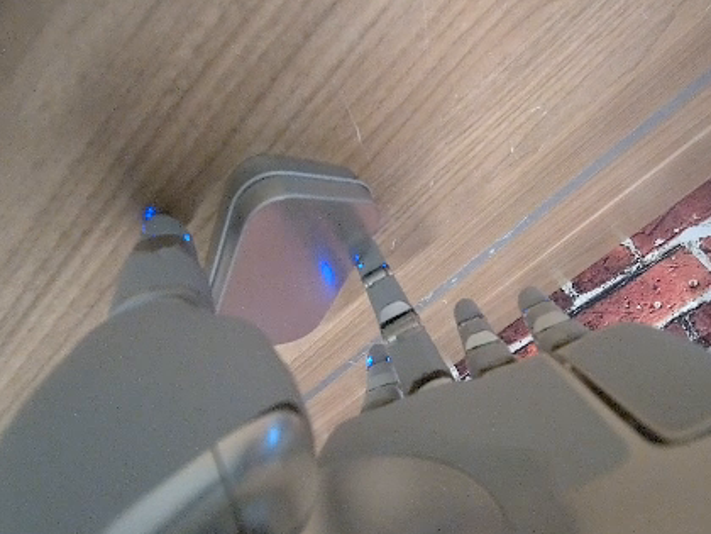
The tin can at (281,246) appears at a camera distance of 14.9 cm.
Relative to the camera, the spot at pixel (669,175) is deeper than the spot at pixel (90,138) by 23.5 cm.
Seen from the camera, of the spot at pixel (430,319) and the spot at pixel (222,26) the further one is the spot at pixel (430,319).
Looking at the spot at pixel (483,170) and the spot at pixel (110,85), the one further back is the spot at pixel (483,170).
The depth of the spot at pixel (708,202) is 42.6 cm.
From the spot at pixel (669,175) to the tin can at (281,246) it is 39.6 cm.
